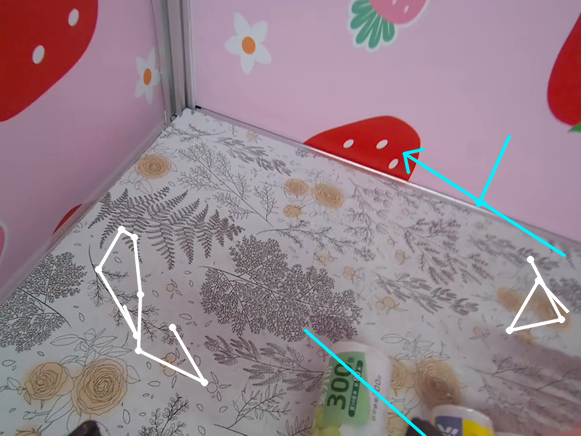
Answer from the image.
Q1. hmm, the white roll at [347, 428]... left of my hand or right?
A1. Going by the photo, right.

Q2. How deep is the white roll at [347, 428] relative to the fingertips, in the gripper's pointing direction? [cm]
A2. Around 7.3 cm to go.

